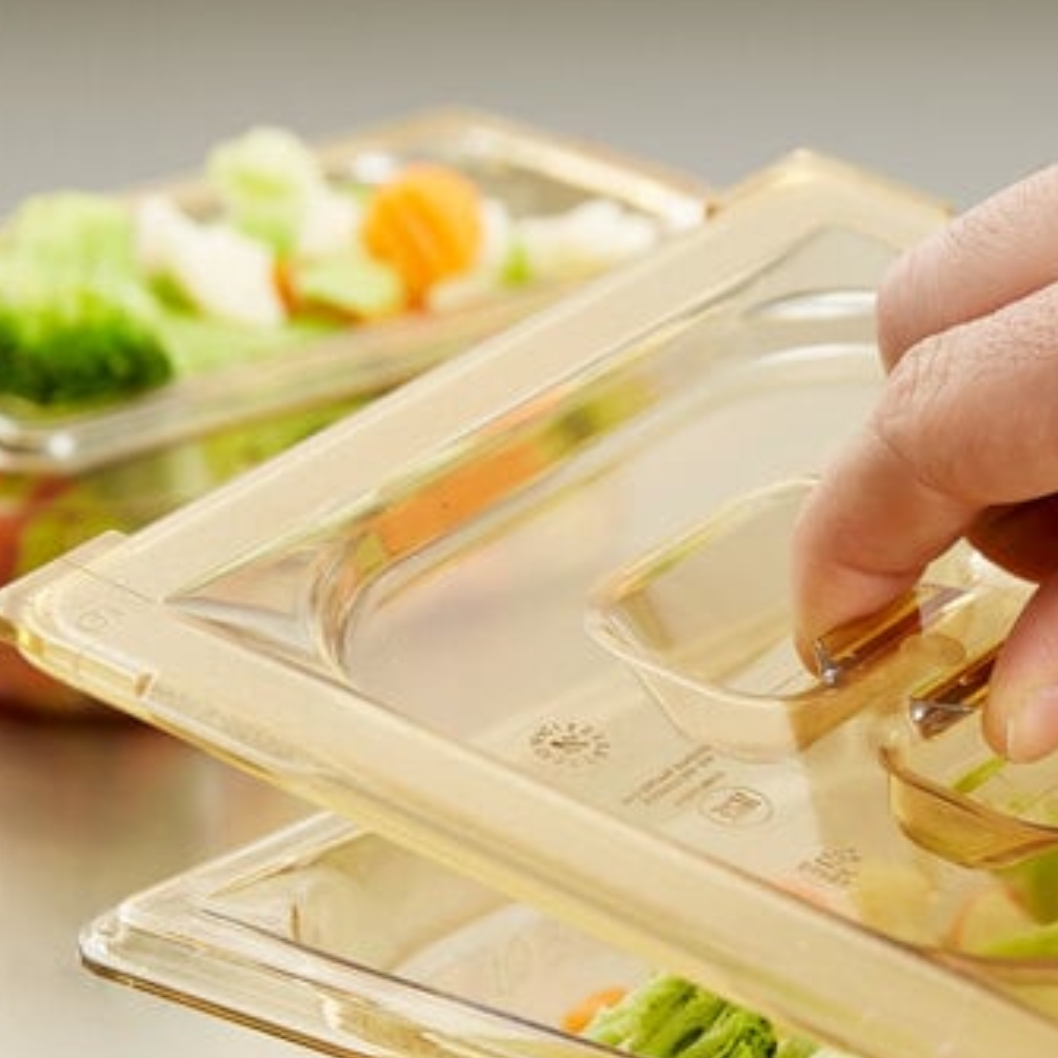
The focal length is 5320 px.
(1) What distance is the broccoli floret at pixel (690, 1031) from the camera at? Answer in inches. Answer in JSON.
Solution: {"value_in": 28.8}
